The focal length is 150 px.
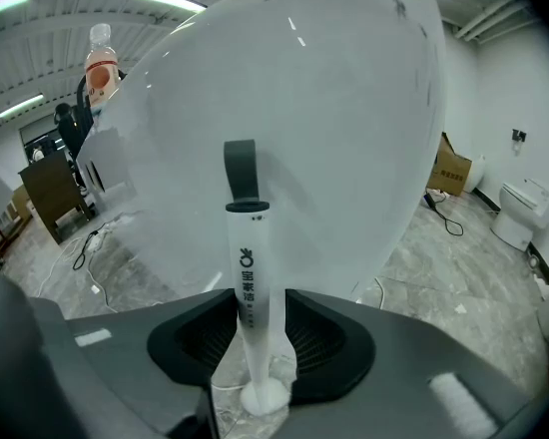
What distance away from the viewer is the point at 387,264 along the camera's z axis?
553 mm

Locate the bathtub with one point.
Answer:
[341, 94]

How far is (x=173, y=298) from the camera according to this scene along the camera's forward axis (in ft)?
1.471

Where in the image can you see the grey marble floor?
(460, 253)

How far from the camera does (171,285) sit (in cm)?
47.3

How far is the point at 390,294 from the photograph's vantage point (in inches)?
17.58

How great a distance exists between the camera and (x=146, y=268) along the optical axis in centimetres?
53.1

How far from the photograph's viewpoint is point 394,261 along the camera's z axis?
559 mm
